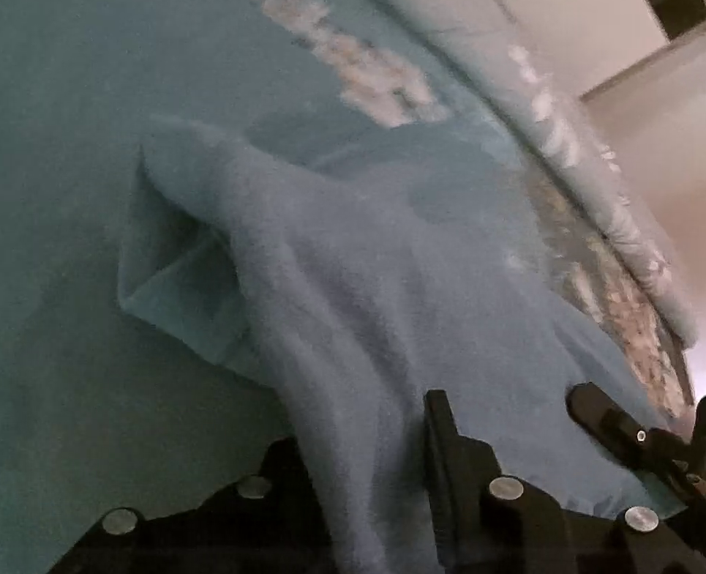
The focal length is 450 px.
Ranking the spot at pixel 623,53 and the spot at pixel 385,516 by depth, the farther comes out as the spot at pixel 623,53.
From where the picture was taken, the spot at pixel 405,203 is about 277 millimeters away.
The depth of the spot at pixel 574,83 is 1686 millimeters.
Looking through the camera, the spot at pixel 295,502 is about 80 millimeters away.
